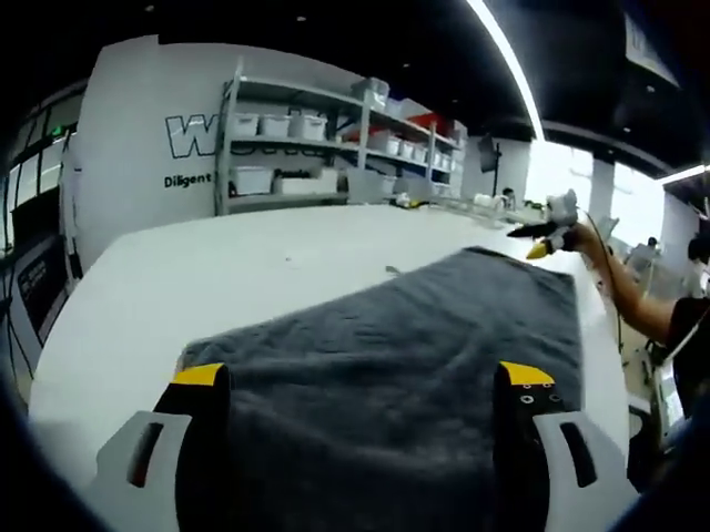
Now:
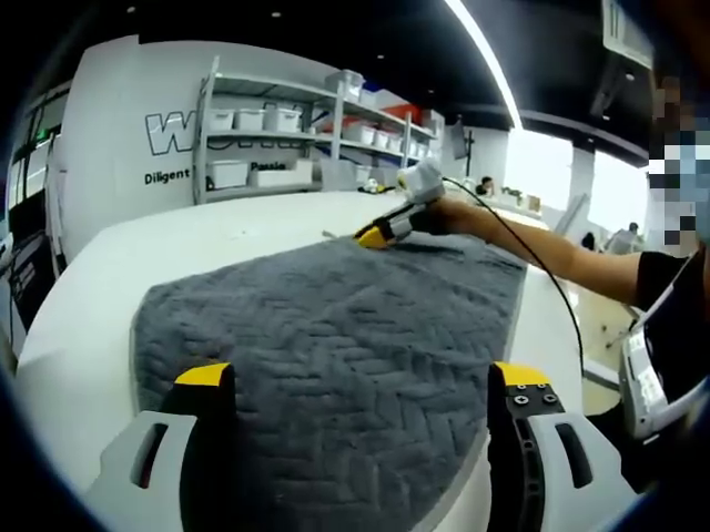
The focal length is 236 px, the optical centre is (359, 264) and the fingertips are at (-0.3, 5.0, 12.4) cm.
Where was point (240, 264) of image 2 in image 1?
[302, 314]
